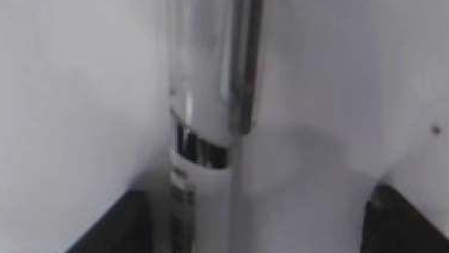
Give me the side offset to the pen at (x=205, y=121), measured from the fingertips. Use millimeters. Roughly is fine.
=> 9 mm to the left, more or less.
How far is the pen at (x=205, y=121) from me, looking through this camera? Use millimeters. Roughly is fine.
=> I'd estimate 99 mm.
